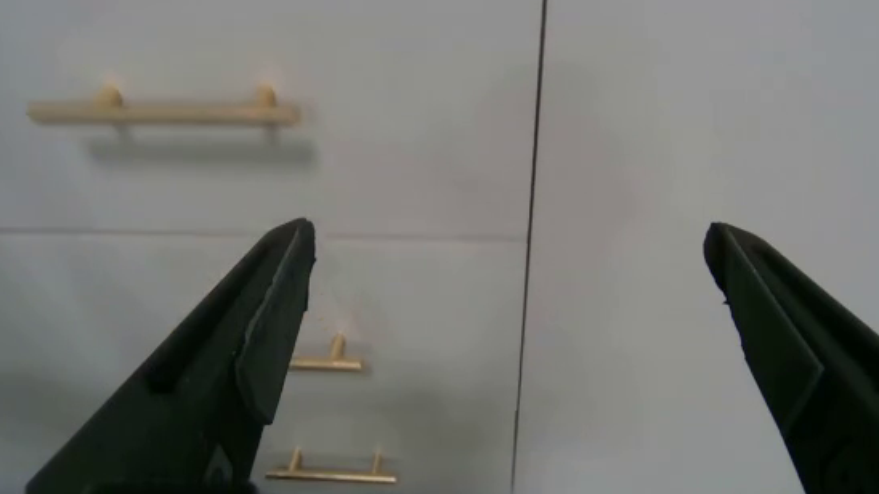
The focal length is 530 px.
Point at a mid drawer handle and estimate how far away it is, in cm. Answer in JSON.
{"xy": [105, 111], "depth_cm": 27.4}
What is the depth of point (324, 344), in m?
0.44
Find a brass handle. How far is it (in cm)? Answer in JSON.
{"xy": [305, 363], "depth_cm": 45.2}
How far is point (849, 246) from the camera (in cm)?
35.9
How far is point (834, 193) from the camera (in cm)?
32.3
